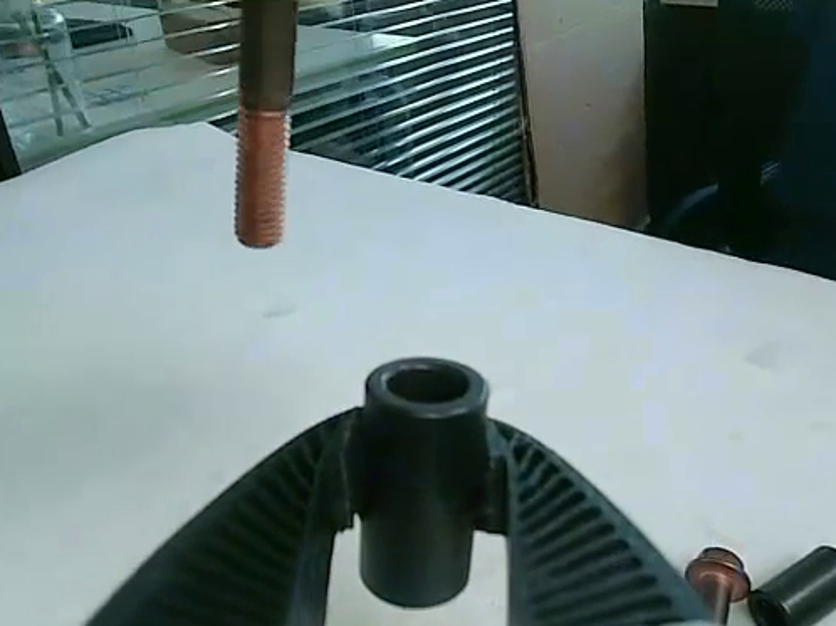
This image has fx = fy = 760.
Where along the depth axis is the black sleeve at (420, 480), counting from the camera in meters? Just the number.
0.119
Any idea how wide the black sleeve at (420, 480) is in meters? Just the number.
0.023
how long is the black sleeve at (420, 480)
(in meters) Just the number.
0.042
